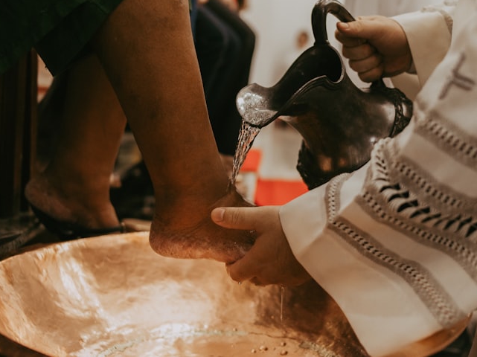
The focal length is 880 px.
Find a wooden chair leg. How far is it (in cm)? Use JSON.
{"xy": [13, 135], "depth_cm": 128.3}
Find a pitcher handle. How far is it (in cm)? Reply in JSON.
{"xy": [322, 24], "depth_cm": 96.4}
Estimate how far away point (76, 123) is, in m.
1.20
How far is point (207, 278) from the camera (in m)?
1.11
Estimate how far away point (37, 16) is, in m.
0.91
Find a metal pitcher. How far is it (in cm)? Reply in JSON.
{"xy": [327, 105], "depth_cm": 93.0}
